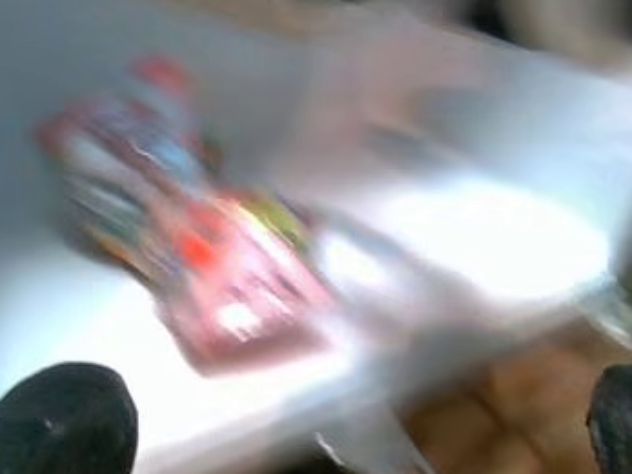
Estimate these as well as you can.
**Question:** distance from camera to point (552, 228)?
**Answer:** approx. 40.4 cm

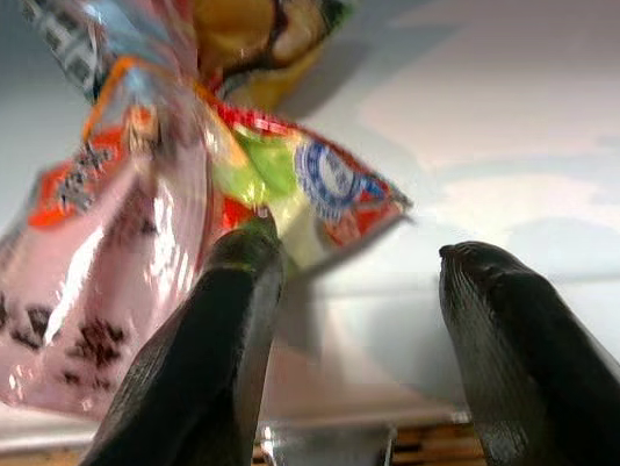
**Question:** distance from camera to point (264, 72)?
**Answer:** approx. 13.0 cm

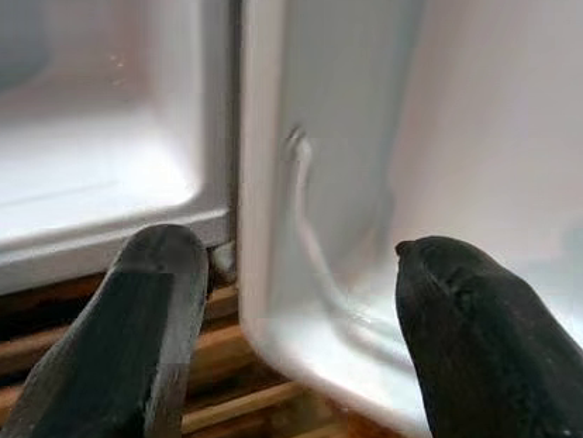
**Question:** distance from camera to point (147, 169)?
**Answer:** approx. 33.4 cm

